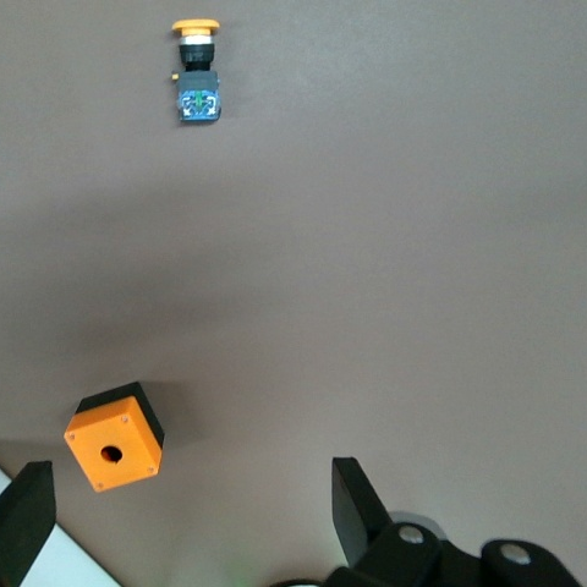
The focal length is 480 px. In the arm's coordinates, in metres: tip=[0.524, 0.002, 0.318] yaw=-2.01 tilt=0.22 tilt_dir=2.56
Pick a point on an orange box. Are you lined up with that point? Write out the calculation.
Orange box: pixel (114, 434)
Where the gripper would land: (219, 250)
Error right in the picture: about -0.103 m
Error up in the picture: about -0.169 m
Picture right, in the arm's axes = (cos(yaw), sin(yaw)) = (cos(-2.01), sin(-2.01)) = (-0.425, -0.905)
Picture up, in the arm's axes = (-sin(yaw), cos(yaw)) = (0.905, -0.425)
Move = error right * picture right + error up * picture up = -0.103 * (-0.425, -0.905) + (-0.169) * (0.905, -0.425) = (-0.109, 0.165) m
New position = tip + move = (0.524, 0.002) + (-0.109, 0.165) = (0.415, 0.167) m
Distance to move = sqrt((-0.109)^2 + 0.165^2) = 0.198 m
Lined up (within 0.02 m)? 0.198 >= 0.02, so no
